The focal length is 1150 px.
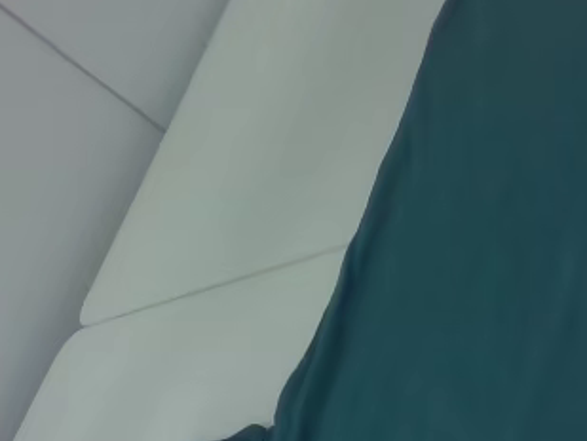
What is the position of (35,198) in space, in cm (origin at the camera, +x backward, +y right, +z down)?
(-97.3, -22.1, -1.9)

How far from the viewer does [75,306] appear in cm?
97.5

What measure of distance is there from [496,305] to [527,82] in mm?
136

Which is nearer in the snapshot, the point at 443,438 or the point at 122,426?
the point at 443,438

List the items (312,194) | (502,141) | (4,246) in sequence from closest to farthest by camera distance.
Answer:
(502,141) < (312,194) < (4,246)

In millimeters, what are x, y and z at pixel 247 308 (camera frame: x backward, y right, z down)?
(-698, -28, 54)

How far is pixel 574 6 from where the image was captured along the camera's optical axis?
592 mm

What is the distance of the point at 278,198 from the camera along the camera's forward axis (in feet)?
2.484

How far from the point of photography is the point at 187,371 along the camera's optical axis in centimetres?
71.5

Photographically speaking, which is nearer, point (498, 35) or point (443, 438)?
point (443, 438)

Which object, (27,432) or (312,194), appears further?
(27,432)

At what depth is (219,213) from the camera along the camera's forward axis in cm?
82.3

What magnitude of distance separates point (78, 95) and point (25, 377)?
0.254 m

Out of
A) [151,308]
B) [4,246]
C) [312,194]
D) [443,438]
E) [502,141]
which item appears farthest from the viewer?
[4,246]

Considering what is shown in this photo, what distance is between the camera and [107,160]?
1018 millimetres

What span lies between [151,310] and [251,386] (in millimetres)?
201

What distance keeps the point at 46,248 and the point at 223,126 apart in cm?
19.0

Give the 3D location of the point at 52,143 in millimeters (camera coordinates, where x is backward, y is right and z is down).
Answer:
(-989, -209, -67)

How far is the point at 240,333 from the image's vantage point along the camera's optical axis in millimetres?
687

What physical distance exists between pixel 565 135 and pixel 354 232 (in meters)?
0.150

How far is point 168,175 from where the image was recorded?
963 mm

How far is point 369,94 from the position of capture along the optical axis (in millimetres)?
741

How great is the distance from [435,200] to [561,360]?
15.3 cm
